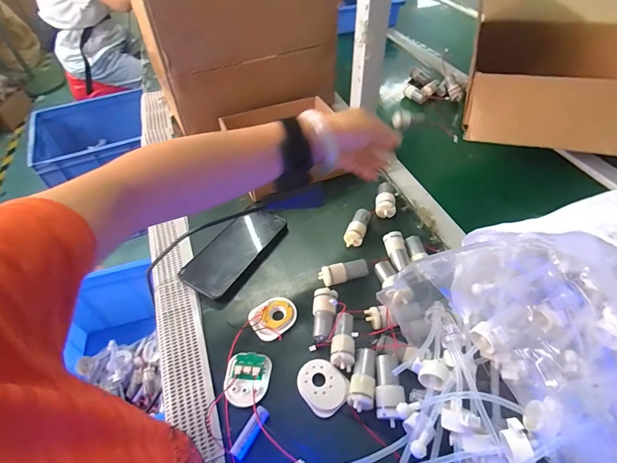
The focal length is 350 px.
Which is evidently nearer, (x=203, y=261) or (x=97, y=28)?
(x=203, y=261)

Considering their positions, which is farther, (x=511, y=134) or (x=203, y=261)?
(x=511, y=134)

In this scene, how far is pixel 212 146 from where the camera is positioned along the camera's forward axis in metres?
0.339

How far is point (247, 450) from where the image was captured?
34.4cm

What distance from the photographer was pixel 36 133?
1384mm

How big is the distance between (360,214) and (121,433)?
39.9 cm

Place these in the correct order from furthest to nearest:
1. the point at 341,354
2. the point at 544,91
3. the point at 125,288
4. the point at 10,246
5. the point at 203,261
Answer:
the point at 125,288 > the point at 544,91 > the point at 203,261 > the point at 341,354 > the point at 10,246

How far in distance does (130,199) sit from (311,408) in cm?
28.0

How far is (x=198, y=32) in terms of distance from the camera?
60.9cm

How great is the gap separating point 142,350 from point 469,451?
2.754ft

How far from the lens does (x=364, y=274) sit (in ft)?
1.547

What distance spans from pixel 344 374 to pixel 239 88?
1.805 ft

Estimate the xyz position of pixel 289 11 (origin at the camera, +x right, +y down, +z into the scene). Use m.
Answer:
(-0.036, -0.406, 0.643)

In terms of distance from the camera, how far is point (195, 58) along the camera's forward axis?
645 millimetres

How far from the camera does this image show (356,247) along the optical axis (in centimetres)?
51.6

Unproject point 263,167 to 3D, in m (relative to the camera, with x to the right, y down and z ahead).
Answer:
(-0.046, -0.066, 0.362)

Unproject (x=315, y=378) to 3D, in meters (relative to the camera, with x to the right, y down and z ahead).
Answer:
(0.007, 0.164, 0.388)

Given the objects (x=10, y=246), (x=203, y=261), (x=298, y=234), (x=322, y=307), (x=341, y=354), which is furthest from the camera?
(x=298, y=234)

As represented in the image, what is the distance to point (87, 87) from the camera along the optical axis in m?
1.622

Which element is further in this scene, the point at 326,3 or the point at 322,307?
the point at 326,3

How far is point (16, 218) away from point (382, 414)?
0.348 meters

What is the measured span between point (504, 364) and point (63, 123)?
170.3 cm

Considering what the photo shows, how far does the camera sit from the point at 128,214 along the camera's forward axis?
13.02 inches
